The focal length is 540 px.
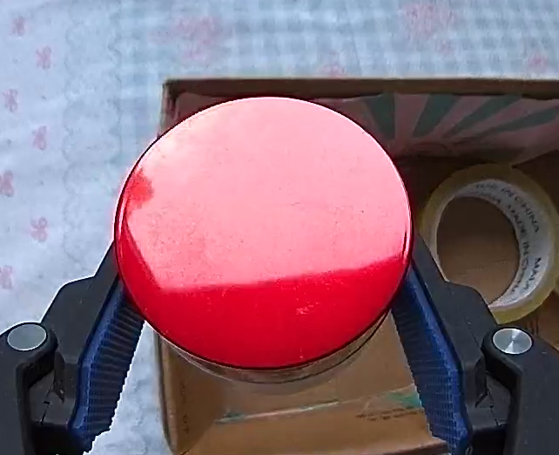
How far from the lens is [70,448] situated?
0.076m

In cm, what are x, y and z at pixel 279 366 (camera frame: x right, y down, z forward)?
(0.0, 2.4, 9.0)

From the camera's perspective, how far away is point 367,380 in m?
0.311

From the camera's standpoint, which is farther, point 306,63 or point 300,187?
point 306,63

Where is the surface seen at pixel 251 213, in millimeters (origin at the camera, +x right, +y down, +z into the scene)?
(-5, -3, 96)

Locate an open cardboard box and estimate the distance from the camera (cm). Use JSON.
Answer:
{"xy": [185, 406], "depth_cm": 22.3}

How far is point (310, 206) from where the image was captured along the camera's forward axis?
96 mm

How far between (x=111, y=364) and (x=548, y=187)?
33.0 cm

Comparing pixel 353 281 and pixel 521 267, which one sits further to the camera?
pixel 521 267

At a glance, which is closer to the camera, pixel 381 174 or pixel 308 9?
pixel 381 174

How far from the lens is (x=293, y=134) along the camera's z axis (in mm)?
99

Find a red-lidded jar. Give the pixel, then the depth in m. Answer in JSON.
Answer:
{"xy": [263, 232], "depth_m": 0.095}

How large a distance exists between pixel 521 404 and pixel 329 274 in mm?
40

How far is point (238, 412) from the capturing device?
299mm

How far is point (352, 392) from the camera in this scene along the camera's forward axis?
0.309 m

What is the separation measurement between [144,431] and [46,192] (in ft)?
0.520

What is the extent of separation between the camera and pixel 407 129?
29.1cm

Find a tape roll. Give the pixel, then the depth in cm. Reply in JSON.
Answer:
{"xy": [489, 238], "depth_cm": 33.1}

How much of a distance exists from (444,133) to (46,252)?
24.8 centimetres

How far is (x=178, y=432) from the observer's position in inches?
8.23
